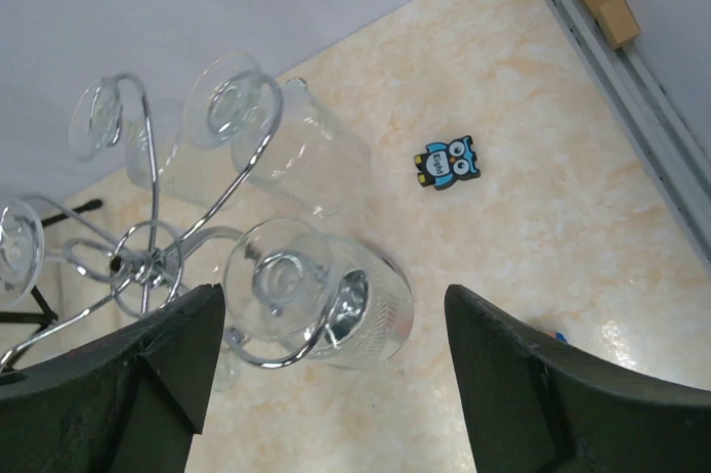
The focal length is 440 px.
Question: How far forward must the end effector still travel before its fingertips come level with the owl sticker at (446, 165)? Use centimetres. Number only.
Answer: 31.0

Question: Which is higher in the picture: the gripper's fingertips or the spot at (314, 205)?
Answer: the spot at (314, 205)

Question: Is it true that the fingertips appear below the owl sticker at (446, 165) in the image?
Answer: yes

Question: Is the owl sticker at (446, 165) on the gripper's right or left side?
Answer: right

